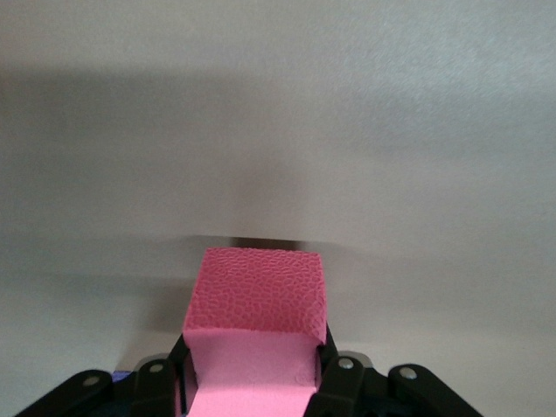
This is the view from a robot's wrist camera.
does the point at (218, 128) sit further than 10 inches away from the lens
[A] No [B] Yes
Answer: A
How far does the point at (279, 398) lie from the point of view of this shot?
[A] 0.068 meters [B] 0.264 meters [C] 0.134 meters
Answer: C
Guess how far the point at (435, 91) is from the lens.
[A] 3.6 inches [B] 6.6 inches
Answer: B
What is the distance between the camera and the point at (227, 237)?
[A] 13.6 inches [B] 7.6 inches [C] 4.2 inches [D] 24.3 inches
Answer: B
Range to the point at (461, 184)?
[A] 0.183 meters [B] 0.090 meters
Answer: A
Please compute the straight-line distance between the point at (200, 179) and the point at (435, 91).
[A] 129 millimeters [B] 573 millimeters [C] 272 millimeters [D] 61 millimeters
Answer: A
